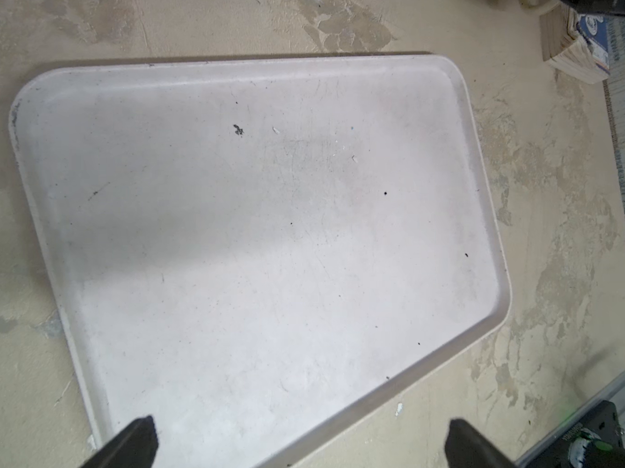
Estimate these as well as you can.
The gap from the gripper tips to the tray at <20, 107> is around 20.4 centimeters.
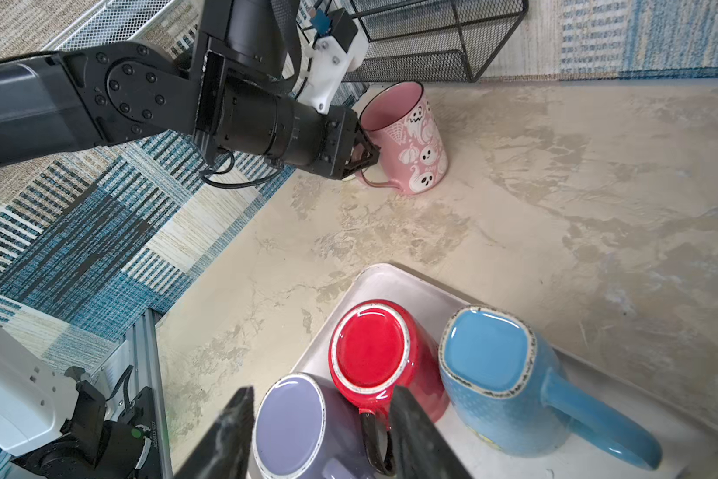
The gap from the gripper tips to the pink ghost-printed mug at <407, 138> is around 32.7 centimeters.
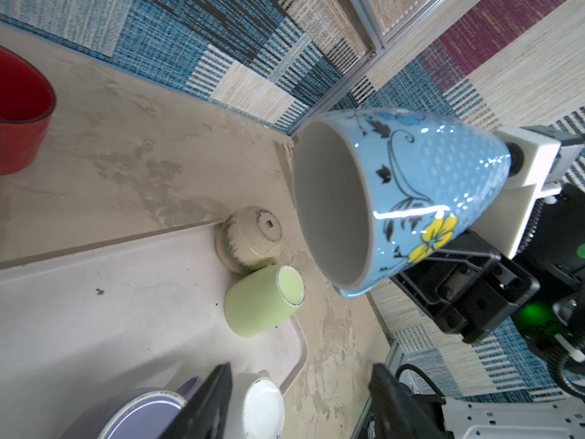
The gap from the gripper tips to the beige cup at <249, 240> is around 27.9 centimeters.
